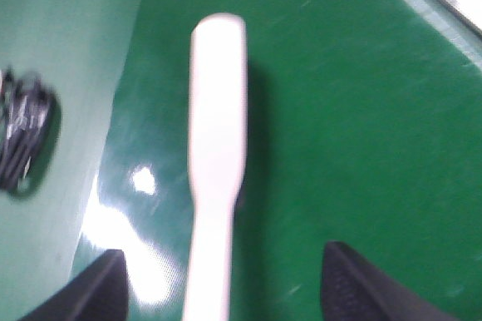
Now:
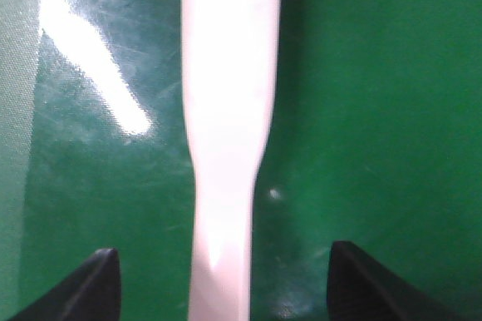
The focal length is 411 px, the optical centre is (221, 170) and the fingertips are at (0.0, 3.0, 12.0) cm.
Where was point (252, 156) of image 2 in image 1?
[232, 181]
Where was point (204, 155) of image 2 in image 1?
[201, 186]
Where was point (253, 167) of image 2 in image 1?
[233, 191]
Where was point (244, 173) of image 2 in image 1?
[226, 194]
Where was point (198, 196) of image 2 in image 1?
[196, 214]
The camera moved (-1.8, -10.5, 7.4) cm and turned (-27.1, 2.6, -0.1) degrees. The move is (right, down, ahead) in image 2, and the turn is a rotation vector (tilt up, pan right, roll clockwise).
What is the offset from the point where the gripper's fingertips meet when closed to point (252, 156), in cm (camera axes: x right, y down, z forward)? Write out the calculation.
In image 1: (232, 181)
Lens distortion: small
With the camera's turn undone = (232, 181) rotated by (27.1, -2.6, 0.1) degrees = (213, -27)
Disparity in y = -27 - 156 = -183 px
Pixels from centre = -27 - 170 = -197 px
Depth = (focal length * move down - pixels from centre * move ahead) / disparity = (411 * (-10.5) - (-197) * 7.4) / (-183) = (-4315.5 - (-1457.8)) / (-183) = -2857.7 / (-183) = 15.6 cm
Right of the camera = (x - centre x) * depth / focal length = (252 - 221) * 15.6 / 411 = 1.2 cm
Down from the camera = (y - centre y) * depth / focal length = (156 - 170) * 15.6 / 411 = -0.5 cm
Offset = (right, down, depth) - fingertips = (1.2, -0.5, 15.6) - (0.0, 3.0, 12.0) = (1.2, -3.5, 3.6) cm
Is that point where the fingertips would close? no
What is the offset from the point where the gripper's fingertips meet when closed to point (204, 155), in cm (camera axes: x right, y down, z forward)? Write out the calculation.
In image 1: (201, 186)
Lens distortion: small
With the camera's turn undone = (201, 186) rotated by (27.1, -2.6, 0.1) degrees = (179, -21)
Disparity in y = -21 - 155 = -176 px
Pixels from centre = -21 - 170 = -191 px
Depth = (focal length * move down - pixels from centre * move ahead) / disparity = (411 * (-10.5) - (-191) * 7.4) / (-176) = (-4315.5 - (-1413.4)) / (-176) = -2902.1 / (-176) = 16.5 cm
Right of the camera = (x - centre x) * depth / focal length = (204 - 221) * 16.5 / 411 = -0.7 cm
Down from the camera = (y - centre y) * depth / focal length = (155 - 170) * 16.5 / 411 = -0.6 cm
Offset = (right, down, depth) - fingertips = (-0.7, -0.6, 16.5) - (0.0, 3.0, 12.0) = (-0.7, -3.6, 4.5) cm
Is that point where the fingertips would close? no
